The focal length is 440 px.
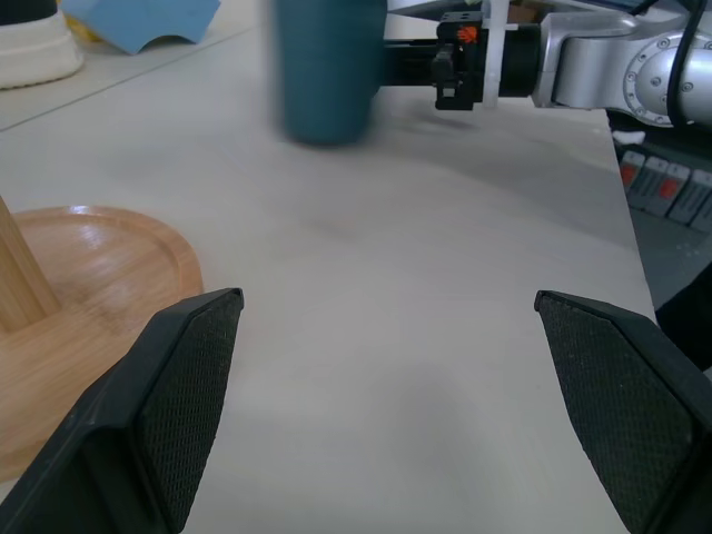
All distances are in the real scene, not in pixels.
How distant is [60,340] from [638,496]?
174mm

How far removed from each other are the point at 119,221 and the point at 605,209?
0.28 metres

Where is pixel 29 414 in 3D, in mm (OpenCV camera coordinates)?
(-102, 46, 136)

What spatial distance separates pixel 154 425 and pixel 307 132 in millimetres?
244

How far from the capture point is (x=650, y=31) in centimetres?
26.6

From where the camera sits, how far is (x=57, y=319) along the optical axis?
0.16m

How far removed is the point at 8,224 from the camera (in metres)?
0.14

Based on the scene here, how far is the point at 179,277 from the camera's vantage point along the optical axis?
183 millimetres

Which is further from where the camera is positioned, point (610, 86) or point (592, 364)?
point (610, 86)

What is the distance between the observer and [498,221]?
9.82 inches

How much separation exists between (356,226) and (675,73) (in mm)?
210

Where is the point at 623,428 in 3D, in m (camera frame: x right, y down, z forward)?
(0.043, 0.026, 0.071)

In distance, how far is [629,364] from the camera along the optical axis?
70mm

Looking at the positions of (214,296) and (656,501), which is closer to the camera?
(656,501)

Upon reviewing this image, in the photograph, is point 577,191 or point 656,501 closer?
point 656,501

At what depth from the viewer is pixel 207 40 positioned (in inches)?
18.09

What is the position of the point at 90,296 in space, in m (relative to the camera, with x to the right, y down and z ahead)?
(-0.105, 0.011, 0.172)

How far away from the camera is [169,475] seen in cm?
6.5

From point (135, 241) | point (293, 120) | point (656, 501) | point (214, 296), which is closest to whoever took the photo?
point (656, 501)

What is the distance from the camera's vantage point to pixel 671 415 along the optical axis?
0.06m

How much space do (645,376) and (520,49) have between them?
11.19 inches

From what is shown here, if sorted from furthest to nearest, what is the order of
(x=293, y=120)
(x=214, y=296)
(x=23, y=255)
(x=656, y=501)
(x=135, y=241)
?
(x=293, y=120) → (x=135, y=241) → (x=23, y=255) → (x=214, y=296) → (x=656, y=501)

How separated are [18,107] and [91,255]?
0.689 ft
